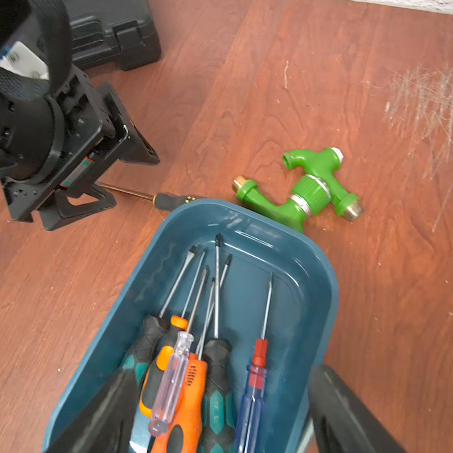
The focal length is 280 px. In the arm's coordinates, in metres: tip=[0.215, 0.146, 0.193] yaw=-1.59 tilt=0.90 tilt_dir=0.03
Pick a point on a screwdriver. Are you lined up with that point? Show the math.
Screwdriver: pixel (247, 429)
Where the gripper would land if lowered straight down: (243, 375)
Offset right in the image ≈ 0.004 m
Offset up in the image ≈ -0.038 m
Image right, in the arm's axes = (cos(yaw), sin(yaw)) = (cos(-1.59), sin(-1.59)) = (-0.019, -1.000)
Image up, in the arm's axes = (-sin(yaw), cos(yaw)) = (1.000, -0.019)
Move = offset right × image right + offset up × image up = 0.004 × (-0.019, -1.000) + (-0.038) × (1.000, -0.019) = (-0.038, -0.003) m
Goal = tip + move = (0.215, 0.146) + (-0.038, -0.003) = (0.177, 0.143) m
Length of the move = √((-0.038)² + (-0.003)²) = 0.038 m
Lined up (within 0.02 m)? 0.038 ≥ 0.02, so no
